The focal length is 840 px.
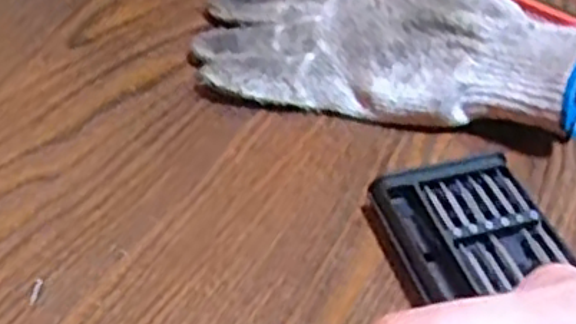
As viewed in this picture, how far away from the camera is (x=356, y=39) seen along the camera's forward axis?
0.423 m

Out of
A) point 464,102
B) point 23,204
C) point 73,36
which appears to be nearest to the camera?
point 23,204

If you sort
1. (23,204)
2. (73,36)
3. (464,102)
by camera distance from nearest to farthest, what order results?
(23,204)
(464,102)
(73,36)

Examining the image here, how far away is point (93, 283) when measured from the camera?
0.331 m

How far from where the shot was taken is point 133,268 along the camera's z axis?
33.6 cm

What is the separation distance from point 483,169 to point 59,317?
18.3 cm

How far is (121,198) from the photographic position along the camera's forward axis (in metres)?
0.368

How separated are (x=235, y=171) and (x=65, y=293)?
94mm

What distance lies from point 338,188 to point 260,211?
38 millimetres

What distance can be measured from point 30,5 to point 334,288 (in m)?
0.266

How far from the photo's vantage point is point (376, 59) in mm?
415

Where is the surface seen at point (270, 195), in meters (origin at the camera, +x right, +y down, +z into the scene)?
(-0.008, 0.015, 0.369)

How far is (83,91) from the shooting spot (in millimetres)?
425

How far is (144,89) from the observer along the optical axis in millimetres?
427

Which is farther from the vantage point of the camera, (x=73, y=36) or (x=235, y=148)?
(x=73, y=36)

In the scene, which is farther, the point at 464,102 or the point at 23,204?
the point at 464,102

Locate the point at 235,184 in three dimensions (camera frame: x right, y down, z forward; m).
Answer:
(-0.023, 0.010, 0.375)

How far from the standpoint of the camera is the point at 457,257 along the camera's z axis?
0.325 m

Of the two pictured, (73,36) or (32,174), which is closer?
(32,174)

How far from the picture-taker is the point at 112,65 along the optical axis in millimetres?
442

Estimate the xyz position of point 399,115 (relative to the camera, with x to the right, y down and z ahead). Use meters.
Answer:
(0.054, -0.023, 0.403)

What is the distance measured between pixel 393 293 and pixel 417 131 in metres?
0.103

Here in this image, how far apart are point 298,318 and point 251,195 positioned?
0.070m
